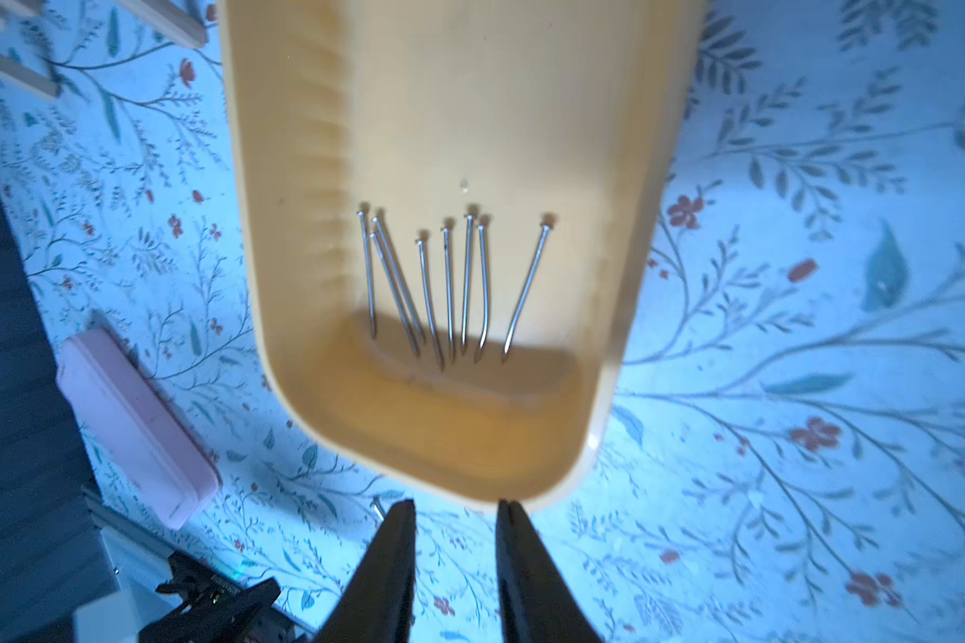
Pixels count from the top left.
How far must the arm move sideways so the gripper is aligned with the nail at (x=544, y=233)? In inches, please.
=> 1.5 inches to the right
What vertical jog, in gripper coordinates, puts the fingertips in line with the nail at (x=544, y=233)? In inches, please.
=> 1.7 inches up
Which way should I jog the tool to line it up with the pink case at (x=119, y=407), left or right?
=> Left
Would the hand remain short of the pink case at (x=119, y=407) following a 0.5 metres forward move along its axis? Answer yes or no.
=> No
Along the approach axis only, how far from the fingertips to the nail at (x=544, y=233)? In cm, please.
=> Approximately 10.6 centimetres
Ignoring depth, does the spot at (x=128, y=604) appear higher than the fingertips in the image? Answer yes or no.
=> No
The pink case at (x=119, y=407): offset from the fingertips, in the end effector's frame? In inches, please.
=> 12.7 inches to the left, 5.4 inches down, 7.9 inches forward
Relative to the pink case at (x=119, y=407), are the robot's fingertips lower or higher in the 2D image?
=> Lower
